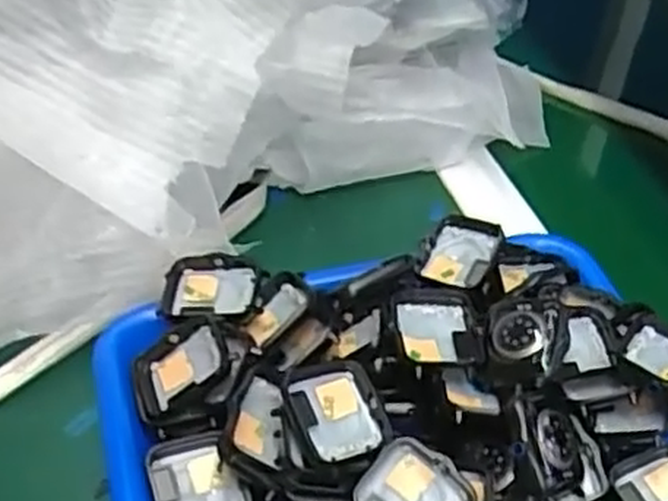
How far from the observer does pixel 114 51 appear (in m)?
0.413

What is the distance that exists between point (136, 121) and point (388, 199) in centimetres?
17.4

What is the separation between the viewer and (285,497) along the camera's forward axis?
34.1 centimetres

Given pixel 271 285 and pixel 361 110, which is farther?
pixel 361 110

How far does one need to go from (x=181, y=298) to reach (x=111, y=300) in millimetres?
31

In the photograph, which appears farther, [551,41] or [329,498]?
[551,41]

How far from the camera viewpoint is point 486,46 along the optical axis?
0.525 meters

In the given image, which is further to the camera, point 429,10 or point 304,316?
point 429,10

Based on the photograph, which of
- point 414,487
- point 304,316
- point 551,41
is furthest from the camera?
point 551,41

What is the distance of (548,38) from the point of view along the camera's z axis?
1.081 metres

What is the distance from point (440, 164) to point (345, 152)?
0.065m

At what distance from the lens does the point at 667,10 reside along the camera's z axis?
101.6cm

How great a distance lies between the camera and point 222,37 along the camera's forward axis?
1.395 feet

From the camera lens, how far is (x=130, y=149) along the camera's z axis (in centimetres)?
40.8

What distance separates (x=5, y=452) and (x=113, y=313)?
7.7 centimetres

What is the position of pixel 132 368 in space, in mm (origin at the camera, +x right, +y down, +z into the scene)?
(-88, 54, 395)

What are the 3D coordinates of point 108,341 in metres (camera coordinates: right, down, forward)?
(-0.100, 0.042, 0.403)

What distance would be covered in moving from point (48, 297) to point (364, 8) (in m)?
0.220

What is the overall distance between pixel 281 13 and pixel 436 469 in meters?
0.247

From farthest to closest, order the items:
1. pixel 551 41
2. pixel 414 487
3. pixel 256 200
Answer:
pixel 551 41
pixel 256 200
pixel 414 487

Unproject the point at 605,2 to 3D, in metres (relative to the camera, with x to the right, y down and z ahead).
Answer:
(0.332, -0.300, 1.057)

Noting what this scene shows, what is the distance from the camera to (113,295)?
16.35 inches

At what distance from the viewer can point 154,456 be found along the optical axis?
1.182 feet
